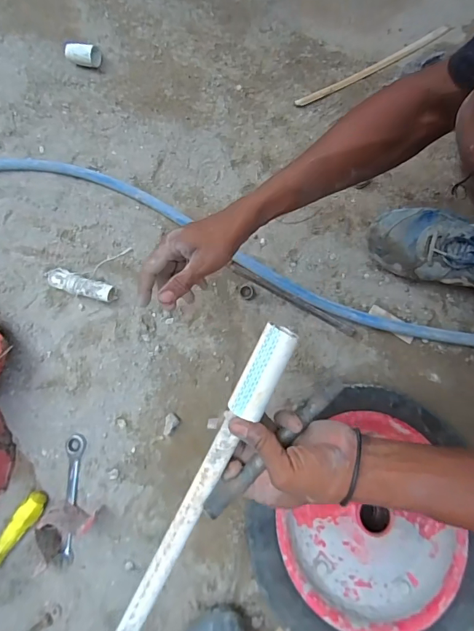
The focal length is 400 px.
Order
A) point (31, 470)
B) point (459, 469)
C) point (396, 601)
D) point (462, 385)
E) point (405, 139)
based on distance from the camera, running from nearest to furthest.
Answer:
point (459, 469)
point (405, 139)
point (396, 601)
point (462, 385)
point (31, 470)

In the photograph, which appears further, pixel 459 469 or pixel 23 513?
pixel 23 513

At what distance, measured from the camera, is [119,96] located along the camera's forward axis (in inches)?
26.39

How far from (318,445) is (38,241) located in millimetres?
554

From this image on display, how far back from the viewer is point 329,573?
1.658 feet

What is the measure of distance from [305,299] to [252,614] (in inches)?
16.41

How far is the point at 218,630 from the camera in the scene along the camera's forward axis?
1.815 ft

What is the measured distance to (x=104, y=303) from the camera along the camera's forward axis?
64.1 centimetres

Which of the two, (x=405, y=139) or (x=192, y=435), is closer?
(x=405, y=139)

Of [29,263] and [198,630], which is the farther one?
[29,263]

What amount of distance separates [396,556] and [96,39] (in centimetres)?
92.0

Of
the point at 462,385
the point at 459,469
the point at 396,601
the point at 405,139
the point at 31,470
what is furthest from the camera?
the point at 31,470

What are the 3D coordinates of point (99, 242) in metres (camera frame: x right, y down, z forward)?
(-0.219, -0.125, 0.657)

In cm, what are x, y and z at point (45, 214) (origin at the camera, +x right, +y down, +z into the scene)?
(-31.2, -17.3, 66.6)

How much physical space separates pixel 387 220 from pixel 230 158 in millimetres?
277

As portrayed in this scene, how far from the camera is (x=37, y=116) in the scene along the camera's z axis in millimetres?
684

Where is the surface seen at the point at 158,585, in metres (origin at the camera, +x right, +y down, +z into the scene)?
(-0.067, 0.238, 0.410)

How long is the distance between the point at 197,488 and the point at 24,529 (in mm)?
367

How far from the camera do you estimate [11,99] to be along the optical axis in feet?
2.269

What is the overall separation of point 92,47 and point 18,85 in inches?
6.01

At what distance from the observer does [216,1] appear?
0.657 m

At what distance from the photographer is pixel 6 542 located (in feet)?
2.051

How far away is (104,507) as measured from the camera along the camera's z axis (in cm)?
62.7
